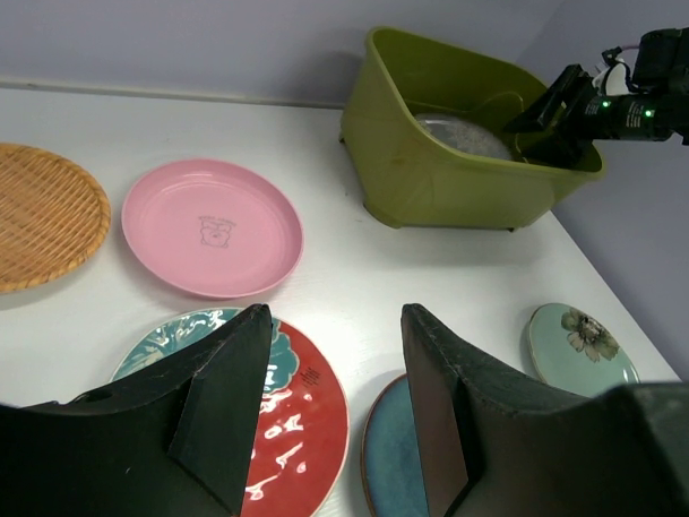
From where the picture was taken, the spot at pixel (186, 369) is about 8.9 centimeters away.
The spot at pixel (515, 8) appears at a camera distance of 78.7 centimeters.
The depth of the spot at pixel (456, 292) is 61.8 centimeters.
